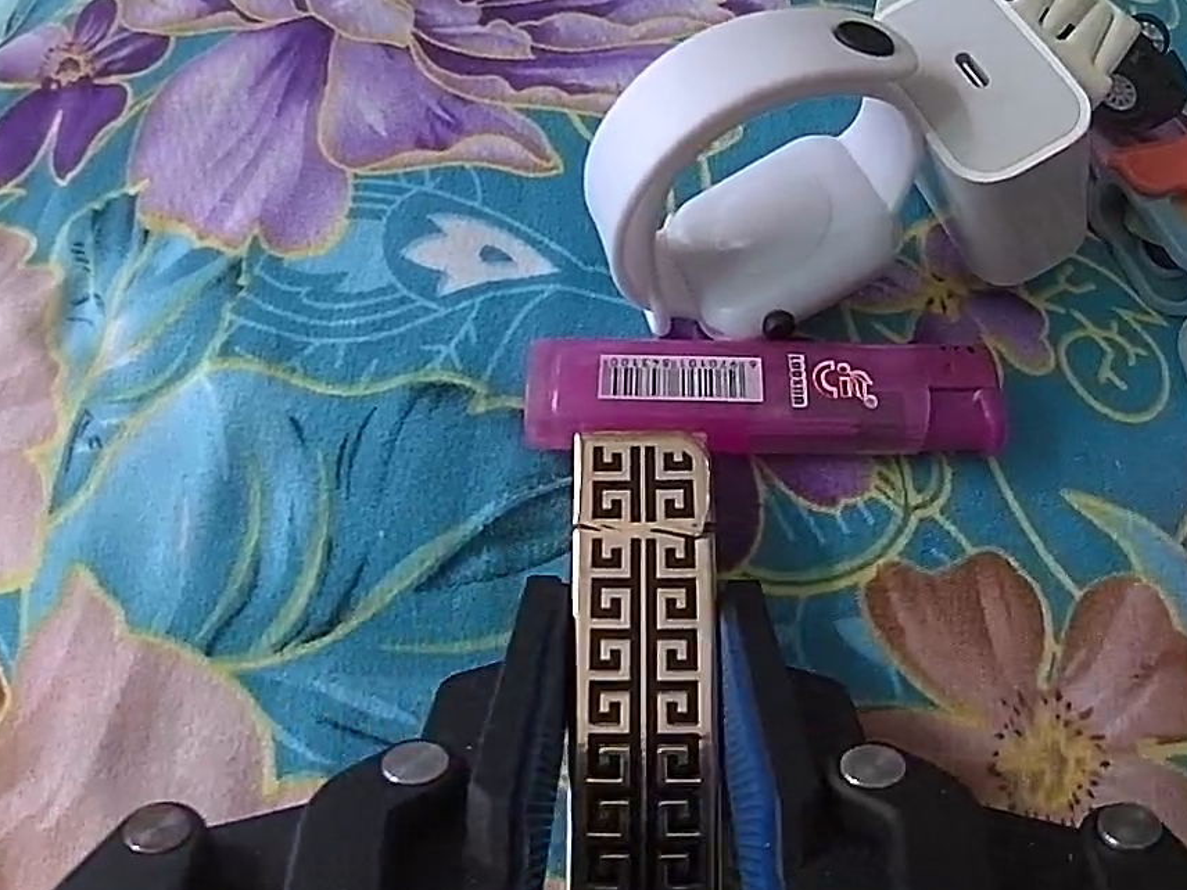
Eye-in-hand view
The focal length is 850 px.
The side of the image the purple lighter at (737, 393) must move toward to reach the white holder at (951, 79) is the right.
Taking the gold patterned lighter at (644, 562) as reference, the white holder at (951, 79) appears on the right side in the photo.
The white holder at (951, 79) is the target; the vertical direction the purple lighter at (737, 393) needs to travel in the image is up.
